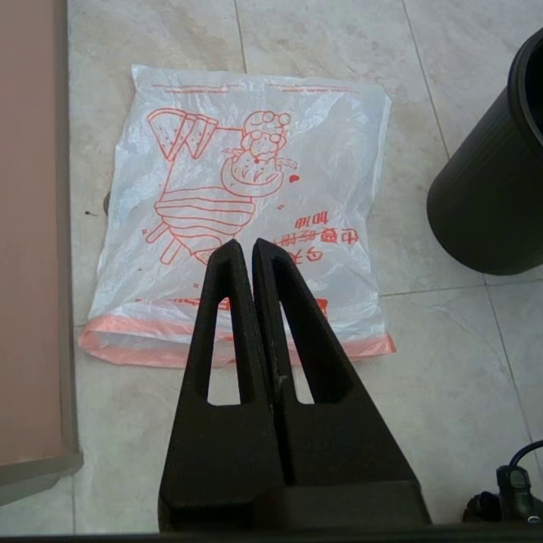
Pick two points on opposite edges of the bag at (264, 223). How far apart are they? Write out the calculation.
Real size ≈ 35.8 cm
Opposite edges: (108, 213), (365, 231)
Size in the image = √((365 − 108)² + (231 − 213)²) = 258 px
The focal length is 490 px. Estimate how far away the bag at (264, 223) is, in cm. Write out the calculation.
Depth = focal length × real size ÷ size in the image = 490 × 35.8 ÷ 258 = 68.0 cm
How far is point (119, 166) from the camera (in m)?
0.742
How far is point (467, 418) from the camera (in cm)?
66.2
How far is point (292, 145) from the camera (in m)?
0.733
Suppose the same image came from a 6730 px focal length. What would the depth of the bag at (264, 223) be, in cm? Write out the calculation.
Depth = focal length × real size ÷ size in the image = 6730 × 35.8 ÷ 258 = 933.9 cm
